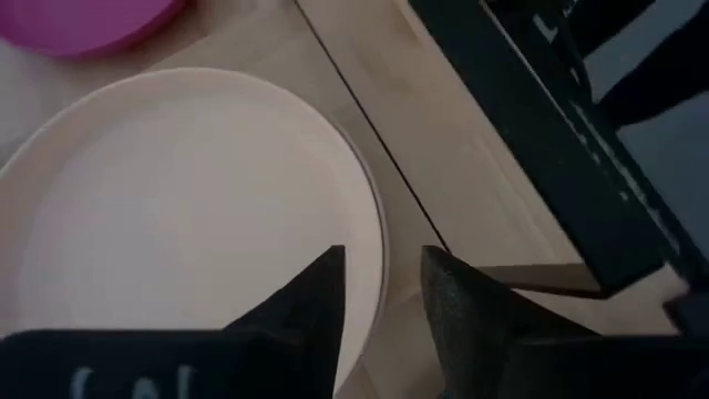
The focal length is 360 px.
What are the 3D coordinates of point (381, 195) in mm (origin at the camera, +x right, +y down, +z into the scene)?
(17, -5, 245)

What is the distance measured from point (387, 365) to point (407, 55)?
0.708 ft

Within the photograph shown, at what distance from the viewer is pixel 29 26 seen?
292 mm

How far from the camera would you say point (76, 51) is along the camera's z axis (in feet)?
0.863

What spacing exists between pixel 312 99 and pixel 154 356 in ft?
0.807

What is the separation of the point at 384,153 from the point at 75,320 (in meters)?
0.202

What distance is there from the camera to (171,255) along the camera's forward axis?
20.3cm

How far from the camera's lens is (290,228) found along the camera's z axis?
0.631 feet

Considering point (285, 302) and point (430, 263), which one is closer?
point (285, 302)

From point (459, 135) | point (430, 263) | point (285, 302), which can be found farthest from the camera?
point (459, 135)

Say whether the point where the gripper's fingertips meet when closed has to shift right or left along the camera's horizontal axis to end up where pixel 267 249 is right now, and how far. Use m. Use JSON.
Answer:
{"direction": "left", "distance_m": 0.058}

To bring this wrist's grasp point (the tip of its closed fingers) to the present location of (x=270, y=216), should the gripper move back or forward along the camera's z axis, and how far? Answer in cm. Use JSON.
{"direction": "forward", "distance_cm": 8.8}

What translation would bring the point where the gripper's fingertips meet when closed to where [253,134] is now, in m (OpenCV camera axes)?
(-0.066, -0.056, 0.085)

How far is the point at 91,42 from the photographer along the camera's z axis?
0.285 m

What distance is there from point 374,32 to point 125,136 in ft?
0.608

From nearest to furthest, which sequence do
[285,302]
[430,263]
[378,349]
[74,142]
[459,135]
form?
[285,302], [430,263], [74,142], [378,349], [459,135]

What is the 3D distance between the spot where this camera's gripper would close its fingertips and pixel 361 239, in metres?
0.066

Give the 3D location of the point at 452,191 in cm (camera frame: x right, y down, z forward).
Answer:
(6.6, -0.8, 24.8)

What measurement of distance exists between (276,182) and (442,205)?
0.114 meters

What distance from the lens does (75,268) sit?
19.2cm

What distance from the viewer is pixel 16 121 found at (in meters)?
0.274

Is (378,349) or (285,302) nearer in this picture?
(285,302)

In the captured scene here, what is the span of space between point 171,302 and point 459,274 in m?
0.173

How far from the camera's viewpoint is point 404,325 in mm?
228

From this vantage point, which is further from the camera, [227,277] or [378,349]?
[378,349]

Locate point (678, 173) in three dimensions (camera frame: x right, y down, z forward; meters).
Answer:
(0.213, -0.020, 0.236)

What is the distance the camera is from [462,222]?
9.57 inches
